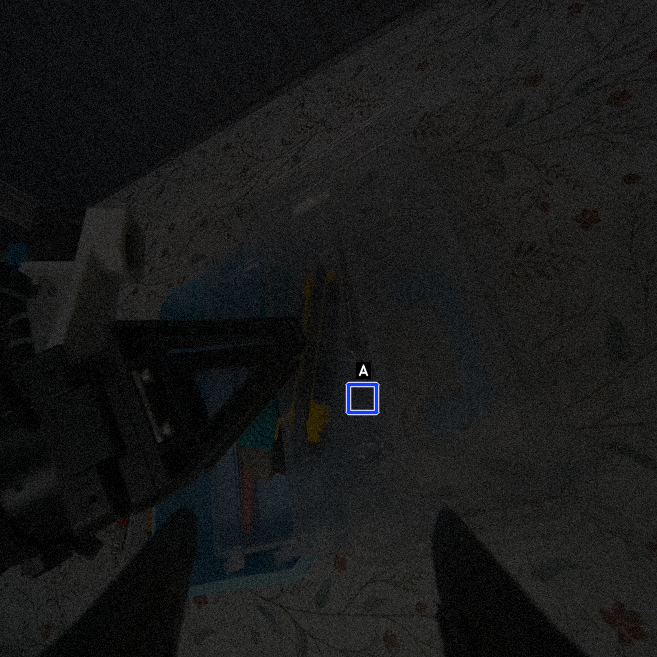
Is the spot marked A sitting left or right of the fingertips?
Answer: right
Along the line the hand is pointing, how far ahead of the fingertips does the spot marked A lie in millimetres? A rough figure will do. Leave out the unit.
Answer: 105
